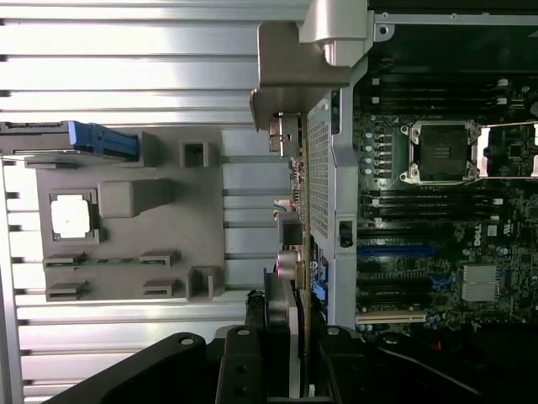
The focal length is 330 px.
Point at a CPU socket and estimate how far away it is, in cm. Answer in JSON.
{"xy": [440, 143], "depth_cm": 38.7}
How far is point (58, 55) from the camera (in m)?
0.385
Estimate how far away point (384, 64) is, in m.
0.348
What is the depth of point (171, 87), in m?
0.391
